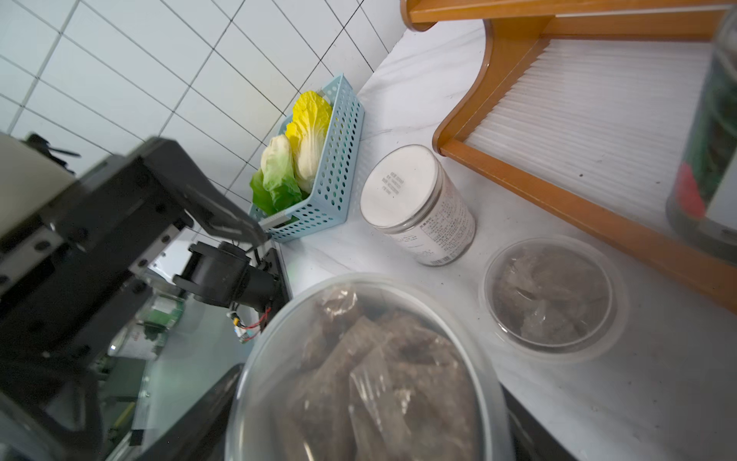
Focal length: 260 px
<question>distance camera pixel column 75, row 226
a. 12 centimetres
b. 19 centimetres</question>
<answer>a.</answer>
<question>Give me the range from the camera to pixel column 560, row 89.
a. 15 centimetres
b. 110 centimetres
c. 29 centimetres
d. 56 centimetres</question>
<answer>c.</answer>
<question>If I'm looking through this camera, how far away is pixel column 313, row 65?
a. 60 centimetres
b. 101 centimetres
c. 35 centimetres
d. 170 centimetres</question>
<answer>a.</answer>
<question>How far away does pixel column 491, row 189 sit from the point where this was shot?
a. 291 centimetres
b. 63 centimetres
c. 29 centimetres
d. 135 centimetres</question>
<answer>c.</answer>
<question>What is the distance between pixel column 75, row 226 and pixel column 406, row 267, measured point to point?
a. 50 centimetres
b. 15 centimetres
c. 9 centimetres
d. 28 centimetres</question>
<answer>d.</answer>
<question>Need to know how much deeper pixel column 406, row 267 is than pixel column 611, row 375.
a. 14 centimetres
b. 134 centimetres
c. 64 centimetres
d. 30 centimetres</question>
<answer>a.</answer>
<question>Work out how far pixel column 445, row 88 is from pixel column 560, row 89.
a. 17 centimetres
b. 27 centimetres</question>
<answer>a.</answer>
